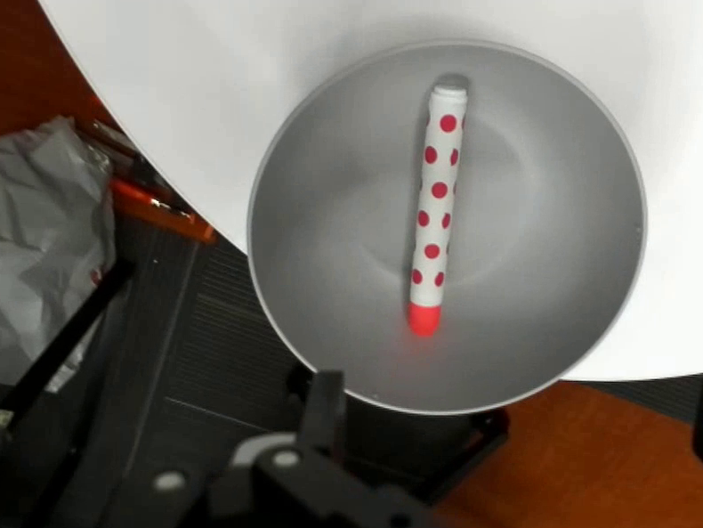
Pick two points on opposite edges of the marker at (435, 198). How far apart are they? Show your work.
True size ≈ 12.3 cm
Endpoints: (419, 335), (449, 86)
Size in the image = sqrt((449 - 419)^2 + (335 - 86)^2) = 251 px
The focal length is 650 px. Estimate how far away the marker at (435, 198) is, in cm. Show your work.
Distance = focal length * true size / size in the image = 650 * 12.3 / 251 = 31.9 cm
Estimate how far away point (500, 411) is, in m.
1.296
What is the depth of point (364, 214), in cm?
32.9
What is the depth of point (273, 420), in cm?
132.1
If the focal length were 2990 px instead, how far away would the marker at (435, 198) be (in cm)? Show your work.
Distance = focal length * true size / size in the image = 2990 * 12.3 / 251 = 146.5 cm
